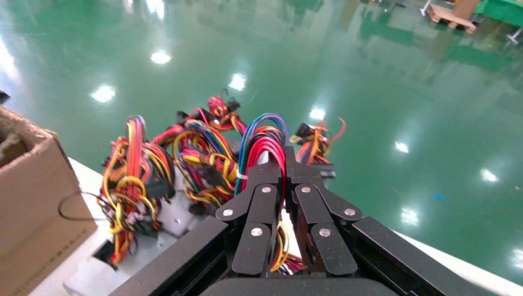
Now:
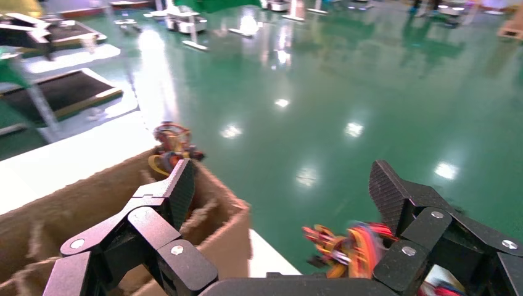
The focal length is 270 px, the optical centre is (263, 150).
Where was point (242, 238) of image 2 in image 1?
[58, 170]
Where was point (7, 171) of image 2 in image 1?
out of view
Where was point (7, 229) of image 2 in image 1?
out of view
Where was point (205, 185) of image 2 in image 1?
[4, 123]
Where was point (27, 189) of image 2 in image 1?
out of view
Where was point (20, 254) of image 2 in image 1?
out of view
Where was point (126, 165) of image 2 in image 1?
out of view
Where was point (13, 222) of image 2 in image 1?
out of view
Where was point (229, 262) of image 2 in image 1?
[48, 198]
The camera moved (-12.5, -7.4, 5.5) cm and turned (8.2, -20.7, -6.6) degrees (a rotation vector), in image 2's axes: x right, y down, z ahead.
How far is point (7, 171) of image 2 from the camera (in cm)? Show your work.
Match in image 1: out of view, so can't triangulate
Depth by eye ~ 86.9 cm
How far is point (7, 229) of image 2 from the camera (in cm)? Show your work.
Match in image 1: out of view, so can't triangulate
Depth by eye ~ 42.7 cm
